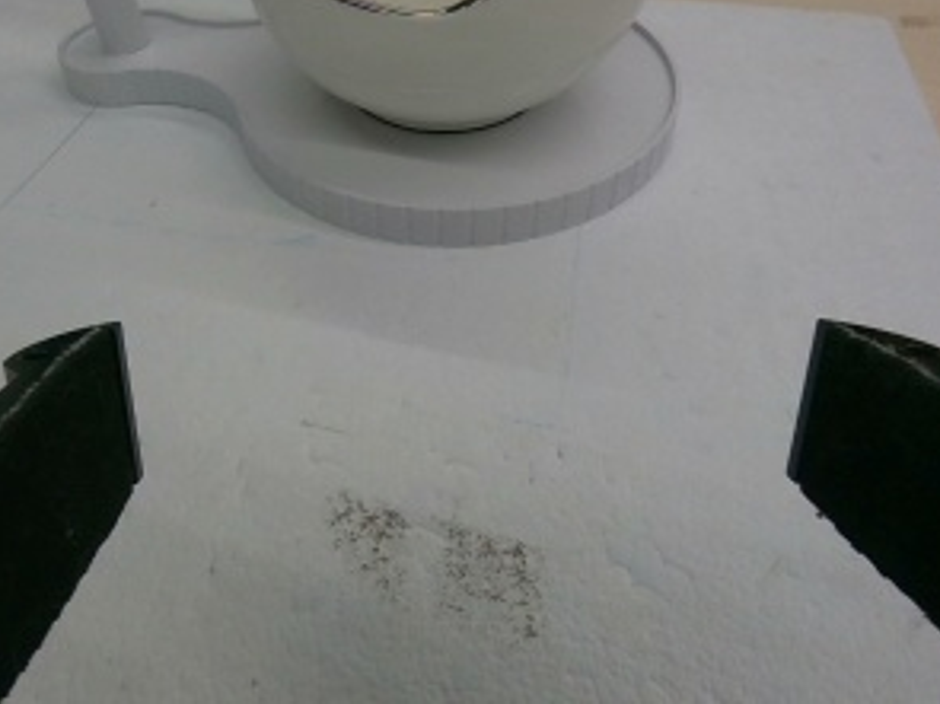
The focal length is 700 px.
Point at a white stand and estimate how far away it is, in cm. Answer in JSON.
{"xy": [514, 183], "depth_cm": 22.7}
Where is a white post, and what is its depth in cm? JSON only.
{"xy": [119, 43], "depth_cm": 29.1}
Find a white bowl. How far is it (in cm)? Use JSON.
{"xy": [447, 30], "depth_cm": 18.6}
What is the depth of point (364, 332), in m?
0.205
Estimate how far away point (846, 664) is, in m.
0.140
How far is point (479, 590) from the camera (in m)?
0.154
